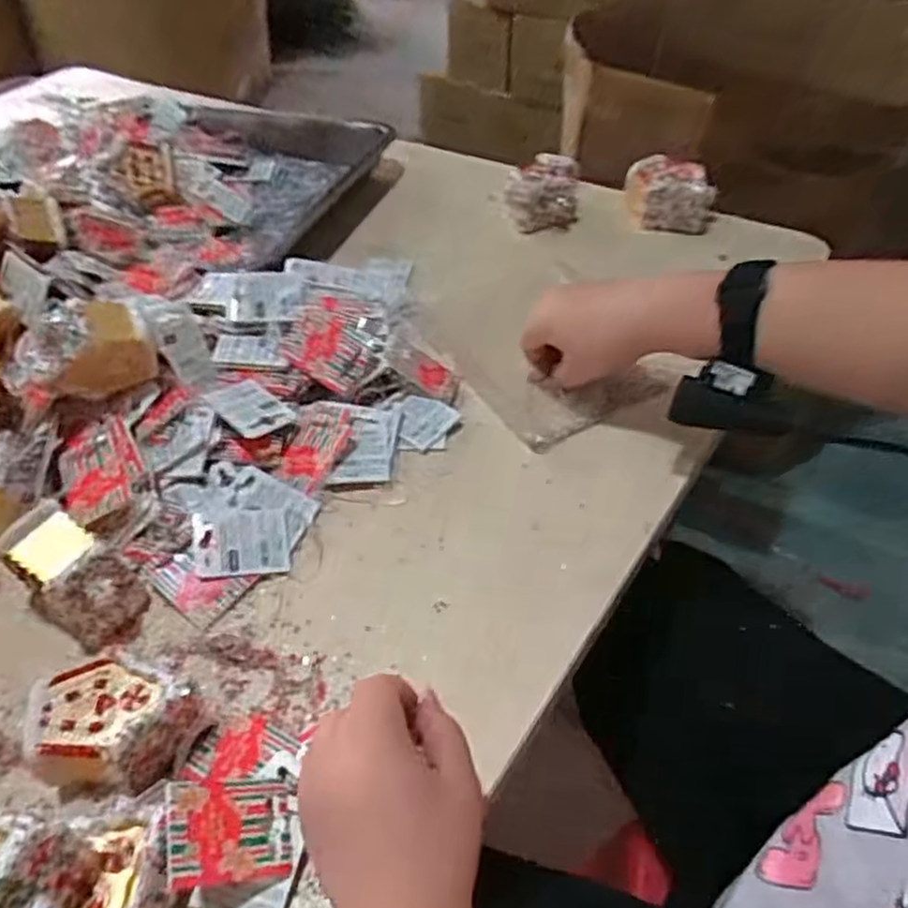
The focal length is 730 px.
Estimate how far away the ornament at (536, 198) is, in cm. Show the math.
Opposite edges: (540, 153), (540, 231)
True span ≈ 8.0 cm
Apparent span = 231 - 153 = 78 px
Distance from the camera = focal length × true span / apparent span = 730 × 8.0 / 78 = 74.9 cm
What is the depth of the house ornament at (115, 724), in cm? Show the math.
Opposite edges: (24, 724), (207, 724)
True span ≈ 9.7 cm
Apparent span = 207 - 24 = 183 px
Distance from the camera = focal length × true span / apparent span = 730 × 9.7 / 183 = 38.7 cm
